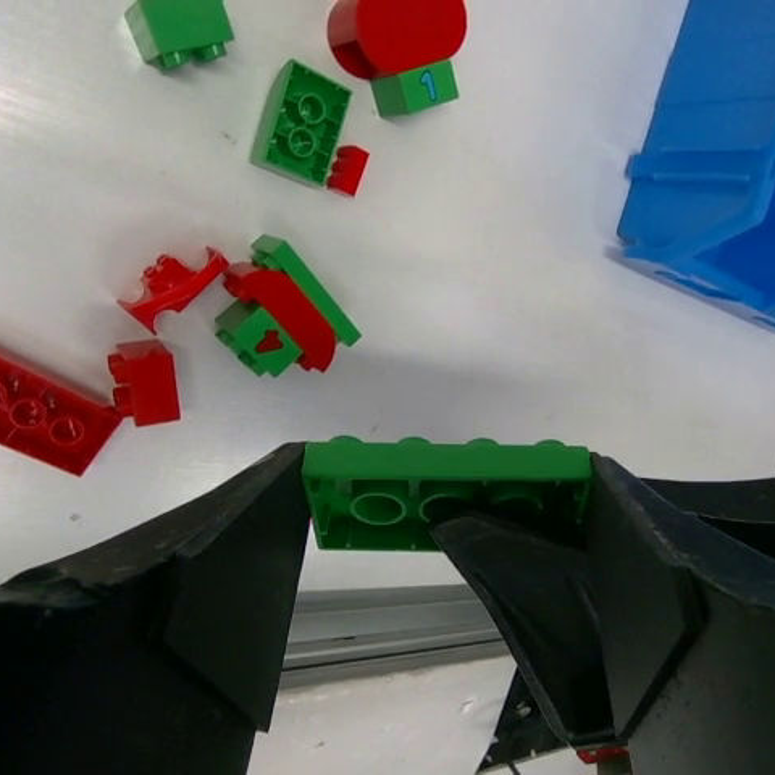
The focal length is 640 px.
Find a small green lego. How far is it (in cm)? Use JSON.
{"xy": [173, 31], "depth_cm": 24.5}
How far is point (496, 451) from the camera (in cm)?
14.0
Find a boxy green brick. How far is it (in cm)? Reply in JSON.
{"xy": [417, 89], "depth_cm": 31.0}
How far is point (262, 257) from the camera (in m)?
0.30
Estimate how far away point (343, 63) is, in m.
0.31
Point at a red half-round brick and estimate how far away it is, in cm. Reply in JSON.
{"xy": [381, 39], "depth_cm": 29.2}
